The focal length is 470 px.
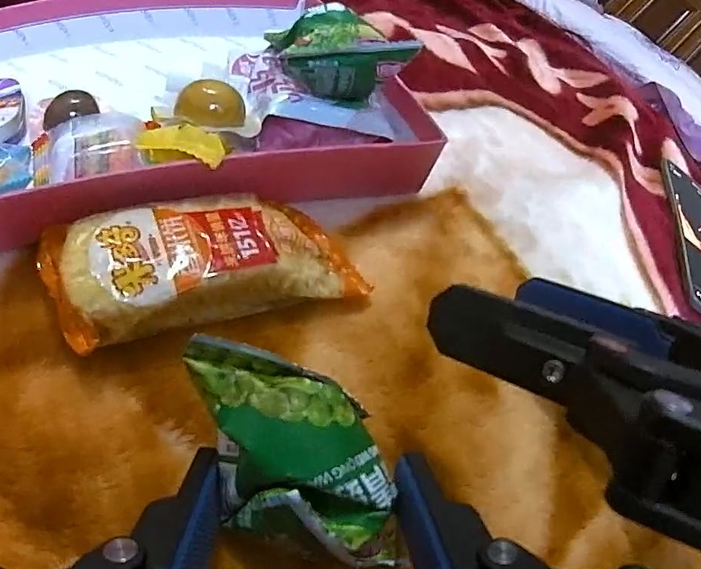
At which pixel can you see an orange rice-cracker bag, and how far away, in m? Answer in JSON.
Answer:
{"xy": [193, 271], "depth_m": 0.128}

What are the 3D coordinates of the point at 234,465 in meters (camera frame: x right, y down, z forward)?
(-0.026, 0.040, 0.096)

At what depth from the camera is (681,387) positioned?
2.73 inches

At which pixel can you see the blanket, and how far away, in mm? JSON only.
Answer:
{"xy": [517, 188], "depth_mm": 251}

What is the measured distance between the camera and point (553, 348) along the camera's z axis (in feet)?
0.301

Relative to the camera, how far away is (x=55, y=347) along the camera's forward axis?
0.121 meters

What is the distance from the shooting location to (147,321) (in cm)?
12.3

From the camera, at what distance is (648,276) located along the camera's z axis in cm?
27.5

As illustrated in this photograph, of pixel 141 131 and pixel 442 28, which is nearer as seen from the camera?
pixel 141 131

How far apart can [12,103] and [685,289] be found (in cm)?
42.4

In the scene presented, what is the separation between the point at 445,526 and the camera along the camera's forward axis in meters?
0.081

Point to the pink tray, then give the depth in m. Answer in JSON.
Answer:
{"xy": [78, 198], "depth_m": 0.126}

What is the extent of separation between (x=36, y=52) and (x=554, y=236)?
313 mm

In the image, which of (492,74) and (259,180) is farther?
(492,74)

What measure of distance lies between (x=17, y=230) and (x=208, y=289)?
71 millimetres

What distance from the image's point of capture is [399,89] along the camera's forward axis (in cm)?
21.5

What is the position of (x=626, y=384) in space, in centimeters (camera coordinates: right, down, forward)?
(5.2, 1.7, 7.4)

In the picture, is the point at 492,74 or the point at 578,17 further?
the point at 578,17

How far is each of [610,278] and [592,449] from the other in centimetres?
11.3

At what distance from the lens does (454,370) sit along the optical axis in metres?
0.163

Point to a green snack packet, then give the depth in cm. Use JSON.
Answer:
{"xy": [304, 454], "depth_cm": 9.2}
